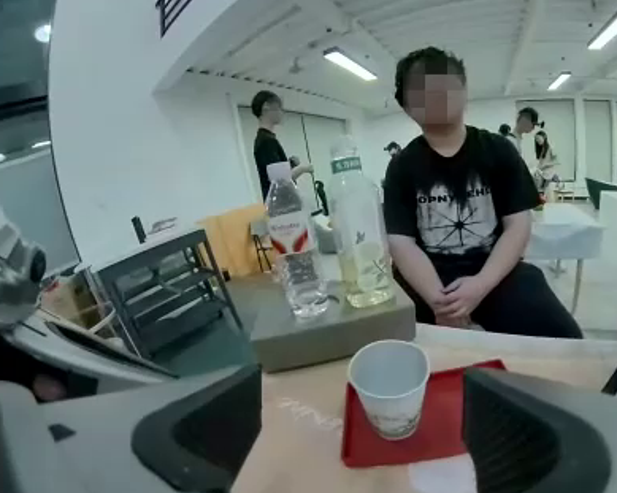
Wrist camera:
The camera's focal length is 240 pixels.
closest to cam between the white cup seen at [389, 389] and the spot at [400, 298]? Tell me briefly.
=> Going with the white cup seen at [389, 389].
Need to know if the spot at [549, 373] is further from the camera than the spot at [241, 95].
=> Nope.
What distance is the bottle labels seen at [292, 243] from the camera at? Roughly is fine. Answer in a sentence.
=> The bottle labels seen at [292, 243] sit about 316 mm away.
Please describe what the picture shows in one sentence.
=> A robotic gripper is positioned over a table bearing a paper cup, a red tray and two bottles on a raised block, while a person in a black T-shirt sits opposite and others stand in the background of a white room.
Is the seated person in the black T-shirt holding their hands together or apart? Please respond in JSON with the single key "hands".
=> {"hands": "together"}
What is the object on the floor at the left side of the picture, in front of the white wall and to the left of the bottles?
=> It is a dark grey utility cart with shelves.
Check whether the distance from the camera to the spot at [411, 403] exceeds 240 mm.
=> Nope.
